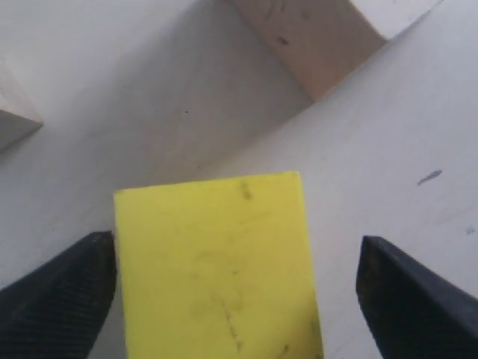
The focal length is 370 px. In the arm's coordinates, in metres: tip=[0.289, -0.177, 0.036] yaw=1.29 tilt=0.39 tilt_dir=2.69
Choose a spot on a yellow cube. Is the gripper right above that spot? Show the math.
Yellow cube: at (213, 284)
Spot straight below the gripper: (242, 260)
Gap right in the picture ≈ -0.010 m
Gap up in the picture ≈ -0.006 m
Picture right, in the arm's axes = (cos(yaw), sin(yaw)) = (cos(1.29), sin(1.29)) = (0.277, 0.961)
Picture up, in the arm's axes = (-sin(yaw), cos(yaw)) = (-0.961, 0.277)
Move = gap right · picture right + gap up · picture up = -0.010 · (0.277, 0.961) + (-0.006) · (-0.961, 0.277) = (0.003, -0.011) m
New position = tip + move = (0.289, -0.177) + (0.003, -0.011) = (0.292, -0.188) m
Distance to move = √(0.003² + (-0.011)²) = 0.011 m
Lined up (within 0.02 m)? 0.011 < 0.02, so yes
